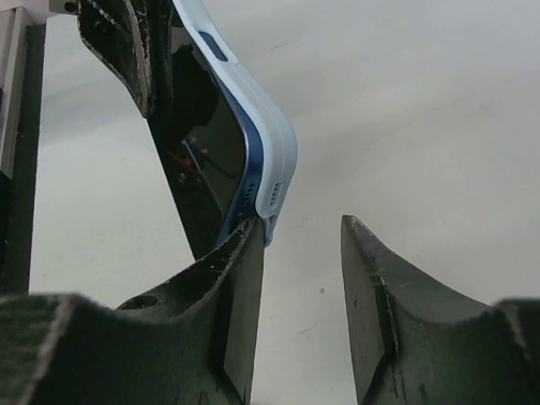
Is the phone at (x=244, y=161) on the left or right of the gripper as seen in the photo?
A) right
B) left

B

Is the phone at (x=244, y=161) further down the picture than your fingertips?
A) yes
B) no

B

